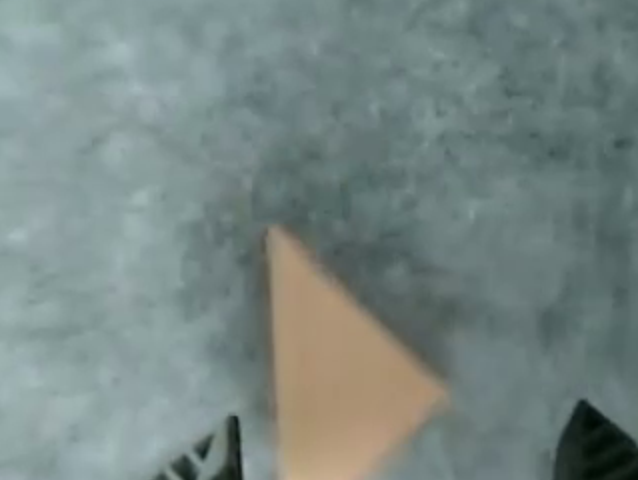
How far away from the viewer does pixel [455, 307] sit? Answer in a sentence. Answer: The camera is 134 millimetres from pixel [455, 307].
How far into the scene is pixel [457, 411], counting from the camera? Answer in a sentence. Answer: It's roughly 132 millimetres from the lens.
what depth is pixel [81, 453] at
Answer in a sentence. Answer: It's about 135 millimetres away.
